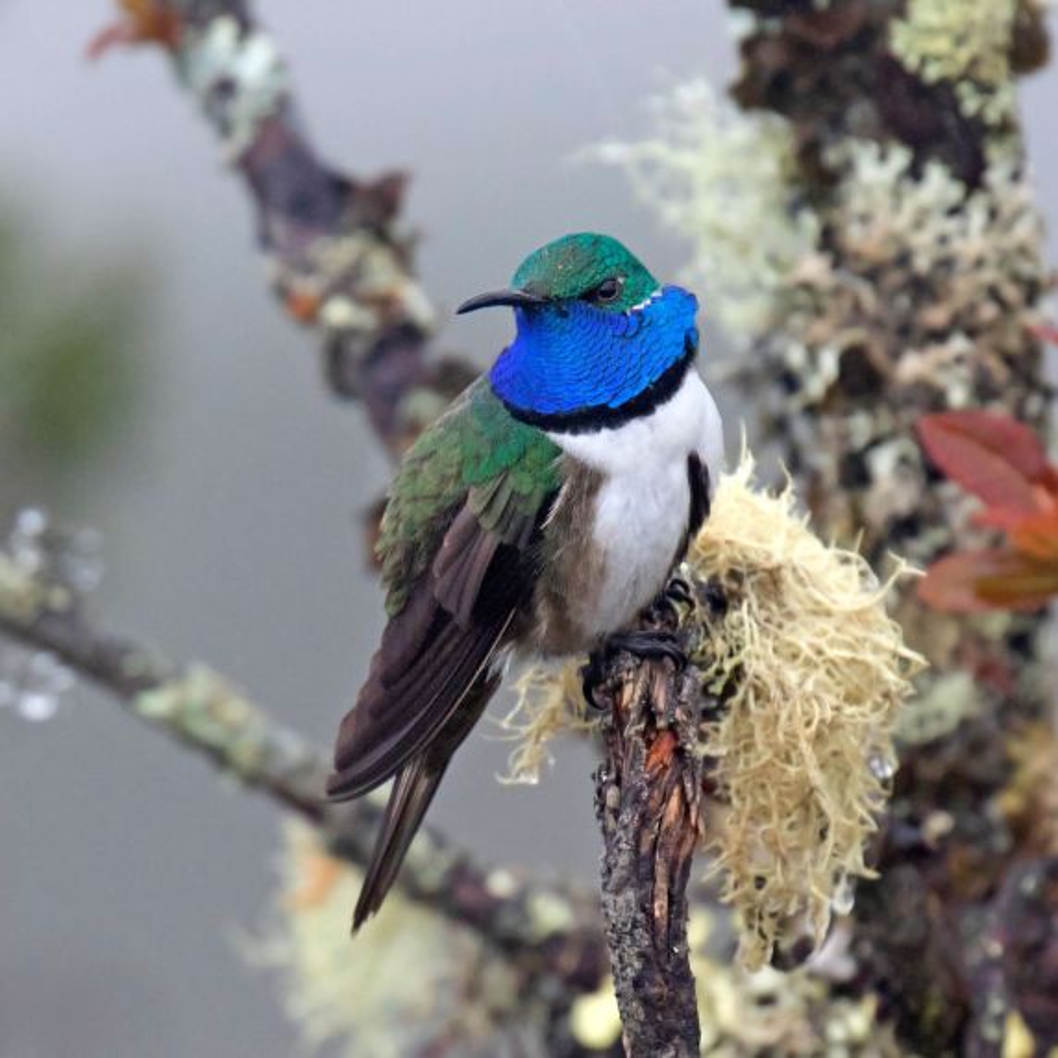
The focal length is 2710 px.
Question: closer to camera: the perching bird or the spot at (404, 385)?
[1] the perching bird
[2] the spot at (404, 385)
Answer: [1] the perching bird

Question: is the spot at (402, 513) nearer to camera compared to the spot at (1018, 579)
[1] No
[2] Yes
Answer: [1] No

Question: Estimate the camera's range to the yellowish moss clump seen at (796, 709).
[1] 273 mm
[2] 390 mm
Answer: [2] 390 mm

